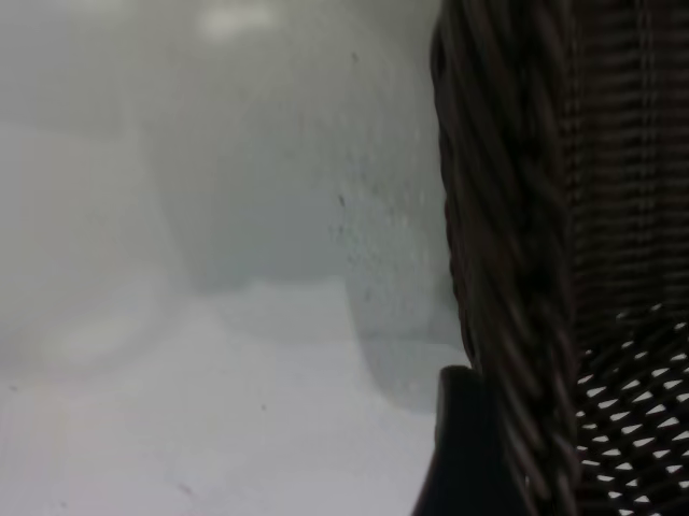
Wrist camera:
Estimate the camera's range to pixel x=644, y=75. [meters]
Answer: 0.204m from the camera.
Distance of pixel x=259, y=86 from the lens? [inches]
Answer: Approximately 7.4in.
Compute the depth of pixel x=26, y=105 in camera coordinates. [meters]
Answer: That's 0.174m.
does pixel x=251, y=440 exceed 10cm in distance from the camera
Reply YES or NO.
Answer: YES
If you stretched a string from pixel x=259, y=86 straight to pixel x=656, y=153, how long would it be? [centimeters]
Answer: approx 12.6cm
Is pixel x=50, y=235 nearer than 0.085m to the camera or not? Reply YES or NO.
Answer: NO
